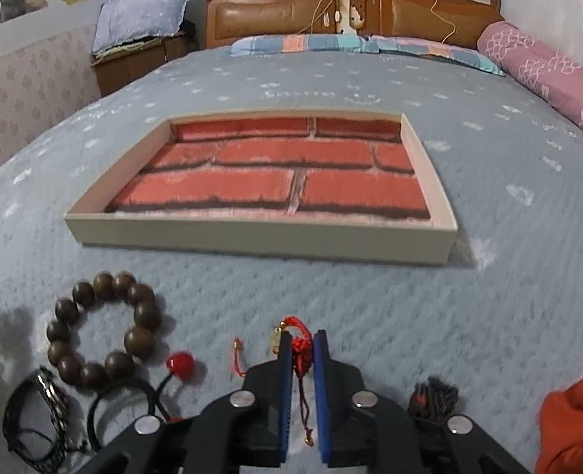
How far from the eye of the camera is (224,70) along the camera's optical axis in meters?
0.921

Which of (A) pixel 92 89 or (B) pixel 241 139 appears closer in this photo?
(B) pixel 241 139

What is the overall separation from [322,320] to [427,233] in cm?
8.8

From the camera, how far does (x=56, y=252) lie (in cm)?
24.8

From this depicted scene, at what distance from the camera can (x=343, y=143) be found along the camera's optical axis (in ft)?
1.198

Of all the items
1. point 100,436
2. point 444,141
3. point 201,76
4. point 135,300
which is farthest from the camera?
point 201,76

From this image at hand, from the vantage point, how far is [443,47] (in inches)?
44.95

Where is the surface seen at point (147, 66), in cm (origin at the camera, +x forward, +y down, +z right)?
(149.1, -102.1, -85.1)

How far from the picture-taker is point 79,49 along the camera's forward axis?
1.347 m

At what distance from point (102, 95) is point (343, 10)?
63.35 inches

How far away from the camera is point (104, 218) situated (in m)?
0.224

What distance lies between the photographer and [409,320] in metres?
0.174

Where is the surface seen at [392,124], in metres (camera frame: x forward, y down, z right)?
(0.369, -0.148, 0.129)

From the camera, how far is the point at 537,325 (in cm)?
15.5

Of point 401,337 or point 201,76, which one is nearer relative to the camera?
point 401,337

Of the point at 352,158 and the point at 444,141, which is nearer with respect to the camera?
the point at 352,158

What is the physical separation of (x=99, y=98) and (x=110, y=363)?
7.122 feet

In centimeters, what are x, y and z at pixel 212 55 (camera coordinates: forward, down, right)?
(131.1, -90.1, -39.5)

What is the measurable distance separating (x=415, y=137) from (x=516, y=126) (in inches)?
14.26

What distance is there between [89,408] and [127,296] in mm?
82

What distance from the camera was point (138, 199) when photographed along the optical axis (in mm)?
300

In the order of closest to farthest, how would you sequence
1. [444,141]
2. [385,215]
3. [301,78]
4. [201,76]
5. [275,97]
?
[385,215]
[444,141]
[275,97]
[301,78]
[201,76]

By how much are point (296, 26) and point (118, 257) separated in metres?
1.697
